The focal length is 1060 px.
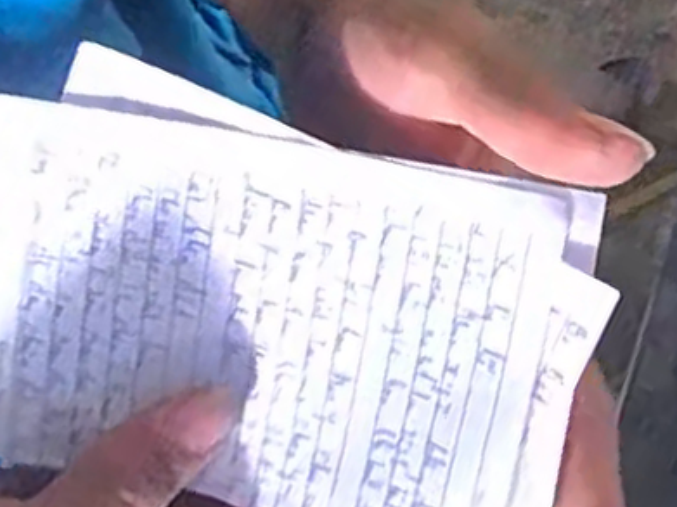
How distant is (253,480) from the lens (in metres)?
0.27

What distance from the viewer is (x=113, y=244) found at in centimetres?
26.7

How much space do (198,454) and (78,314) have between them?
46 mm

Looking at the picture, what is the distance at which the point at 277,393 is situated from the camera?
267mm

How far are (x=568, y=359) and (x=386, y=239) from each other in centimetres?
5.1

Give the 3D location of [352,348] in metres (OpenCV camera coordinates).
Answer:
(0.004, 0.023, 0.259)

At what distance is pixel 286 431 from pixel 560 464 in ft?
0.22

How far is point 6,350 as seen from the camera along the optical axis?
0.897 feet

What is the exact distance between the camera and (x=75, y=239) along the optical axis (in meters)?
0.27

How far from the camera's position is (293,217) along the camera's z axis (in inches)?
10.16

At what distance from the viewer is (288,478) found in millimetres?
267

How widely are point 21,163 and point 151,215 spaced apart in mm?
32

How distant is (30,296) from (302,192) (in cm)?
7.2

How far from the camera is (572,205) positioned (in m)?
0.24

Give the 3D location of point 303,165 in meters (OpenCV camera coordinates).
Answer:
(-0.008, -0.021, 0.254)

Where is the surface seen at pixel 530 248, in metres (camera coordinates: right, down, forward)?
(0.044, -0.001, 0.239)

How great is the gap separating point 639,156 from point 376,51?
2.95 inches

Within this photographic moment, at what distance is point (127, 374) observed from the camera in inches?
10.84
